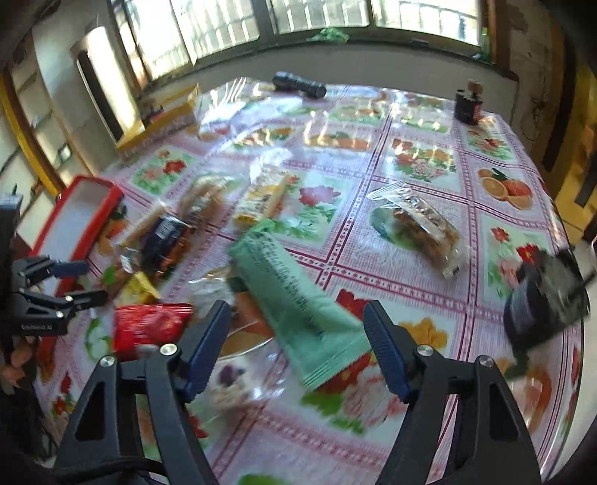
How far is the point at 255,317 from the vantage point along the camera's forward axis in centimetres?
16.5

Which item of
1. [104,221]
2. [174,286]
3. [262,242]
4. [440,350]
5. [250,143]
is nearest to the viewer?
[440,350]

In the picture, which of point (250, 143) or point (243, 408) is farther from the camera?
point (250, 143)

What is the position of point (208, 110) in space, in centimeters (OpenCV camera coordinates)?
(-18.6, -28.6, 40.0)

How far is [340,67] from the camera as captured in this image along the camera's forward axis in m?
0.88

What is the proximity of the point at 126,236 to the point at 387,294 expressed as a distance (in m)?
0.29

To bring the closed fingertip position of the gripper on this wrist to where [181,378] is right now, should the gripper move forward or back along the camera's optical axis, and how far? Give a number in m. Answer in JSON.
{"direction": "back", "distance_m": 0.069}

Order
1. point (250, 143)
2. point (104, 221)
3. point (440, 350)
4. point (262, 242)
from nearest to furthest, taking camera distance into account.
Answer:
point (440, 350)
point (262, 242)
point (104, 221)
point (250, 143)

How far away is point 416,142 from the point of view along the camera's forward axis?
270mm

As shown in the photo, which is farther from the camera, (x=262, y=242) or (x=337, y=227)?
(x=337, y=227)

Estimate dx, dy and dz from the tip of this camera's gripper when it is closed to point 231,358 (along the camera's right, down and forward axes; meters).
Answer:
(-0.043, 0.036, 0.003)

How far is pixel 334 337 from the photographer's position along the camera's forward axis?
5.05 inches

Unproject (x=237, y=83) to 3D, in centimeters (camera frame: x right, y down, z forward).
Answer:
(-16.4, -45.9, 51.3)

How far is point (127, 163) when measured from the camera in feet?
1.11

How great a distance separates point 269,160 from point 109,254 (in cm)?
25.4

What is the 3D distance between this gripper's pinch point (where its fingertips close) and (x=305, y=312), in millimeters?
12

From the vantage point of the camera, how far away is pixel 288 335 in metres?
0.14

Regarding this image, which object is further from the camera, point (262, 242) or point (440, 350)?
point (262, 242)

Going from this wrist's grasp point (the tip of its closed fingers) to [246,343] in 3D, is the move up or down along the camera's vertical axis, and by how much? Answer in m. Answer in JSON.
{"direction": "down", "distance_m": 0.034}

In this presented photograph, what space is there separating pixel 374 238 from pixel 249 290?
0.363 ft

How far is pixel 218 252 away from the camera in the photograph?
20.9 cm

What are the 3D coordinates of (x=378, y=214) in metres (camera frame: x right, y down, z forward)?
(0.077, -0.029, 0.203)

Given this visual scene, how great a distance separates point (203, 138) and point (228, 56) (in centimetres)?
123.3

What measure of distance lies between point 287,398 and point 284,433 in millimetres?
26

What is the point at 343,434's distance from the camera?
0.10 m

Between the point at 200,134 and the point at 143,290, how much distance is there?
0.30 meters

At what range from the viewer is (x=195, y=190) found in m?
0.23
